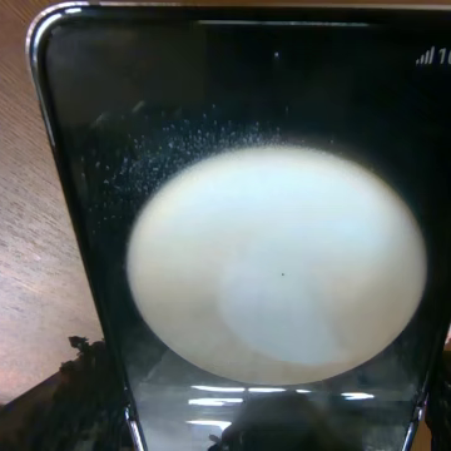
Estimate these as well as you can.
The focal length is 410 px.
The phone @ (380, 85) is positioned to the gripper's right.
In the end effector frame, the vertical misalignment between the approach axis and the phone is 6.4 centimeters up.
